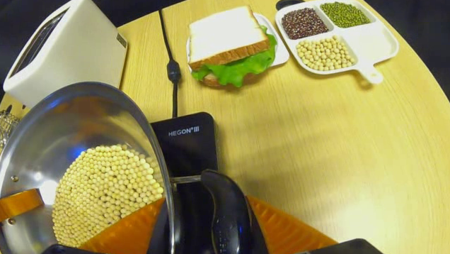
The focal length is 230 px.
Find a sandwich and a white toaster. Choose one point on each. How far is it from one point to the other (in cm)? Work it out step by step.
Sandwich: at (229, 43), depth ≈ 26.9 cm
White toaster: at (76, 48), depth ≈ 28.9 cm
Difference in the image plane ≈ 21.8 cm
Depth difference = 28.9 − 26.9 = 2.0 cm
Total distance = √(difference in the image plane² + depth difference²) = √(21.8² + 2.0²) = 21.9 cm
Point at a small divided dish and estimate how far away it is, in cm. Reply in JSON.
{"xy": [368, 40], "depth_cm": 23.3}
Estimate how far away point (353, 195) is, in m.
0.17
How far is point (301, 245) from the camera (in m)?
0.07
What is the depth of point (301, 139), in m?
0.22
